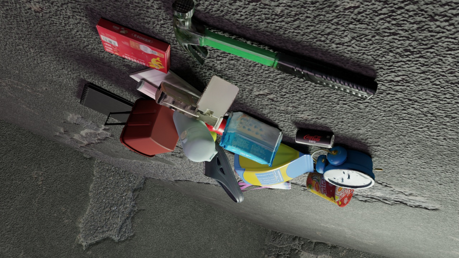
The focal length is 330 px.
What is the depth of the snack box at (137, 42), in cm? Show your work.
Opposite edges: (97, 31), (170, 59)
Real size: about 14.8 cm
Size in pixels = sqrt((170 - 97)^2 + (59 - 31)^2) = 78 px
Distance = focal length * real size / size in pixels = 330 * 14.8 / 78 = 62.6 cm
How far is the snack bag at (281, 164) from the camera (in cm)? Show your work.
Opposite edges: (236, 172), (310, 156)
Real size: about 21.4 cm
Size in pixels = sqrt((310 - 236)^2 + (172 - 156)^2) = 76 px
Distance = focal length * real size / size in pixels = 330 * 21.4 / 76 = 92.9 cm
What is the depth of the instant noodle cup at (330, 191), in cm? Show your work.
Opposite edges: (306, 178), (350, 199)
Real size: about 14.3 cm
Size in pixels = sqrt((350 - 306)^2 + (199 - 178)^2) = 49 px
Distance = focal length * real size / size in pixels = 330 * 14.3 / 49 = 96.3 cm
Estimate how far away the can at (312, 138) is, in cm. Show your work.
Opposite edges: (296, 134), (334, 141)
Real size: about 8.7 cm
Size in pixels = sqrt((334 - 296)^2 + (141 - 134)^2) = 39 px
Distance = focal length * real size / size in pixels = 330 * 8.7 / 39 = 73.6 cm
